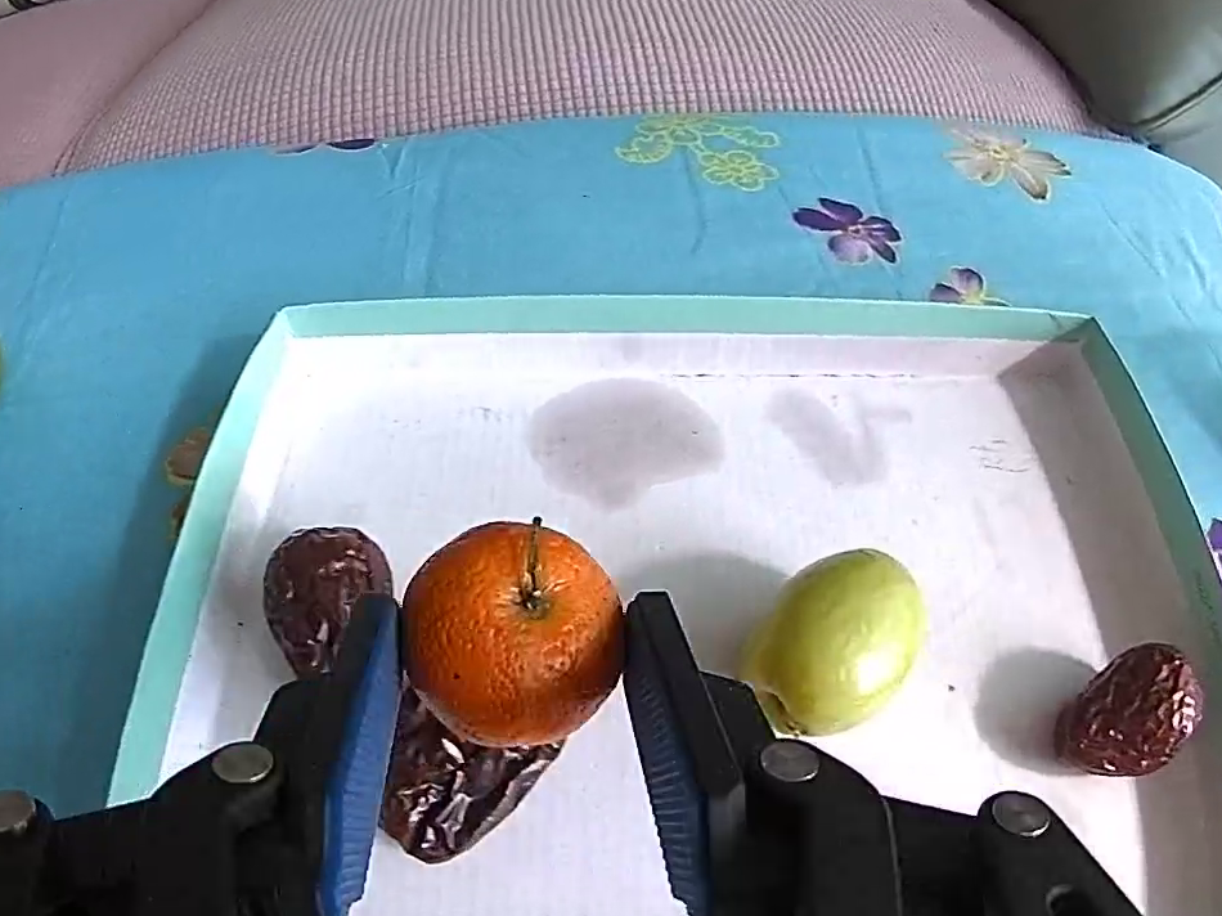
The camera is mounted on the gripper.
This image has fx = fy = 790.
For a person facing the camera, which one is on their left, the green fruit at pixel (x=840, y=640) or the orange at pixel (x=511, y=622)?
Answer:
the green fruit
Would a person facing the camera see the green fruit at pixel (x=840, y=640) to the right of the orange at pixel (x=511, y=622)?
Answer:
no
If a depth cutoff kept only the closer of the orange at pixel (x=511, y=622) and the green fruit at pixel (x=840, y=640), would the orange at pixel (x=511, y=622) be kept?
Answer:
yes
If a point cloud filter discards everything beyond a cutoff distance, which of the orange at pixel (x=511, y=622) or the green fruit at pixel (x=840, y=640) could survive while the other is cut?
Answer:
the orange
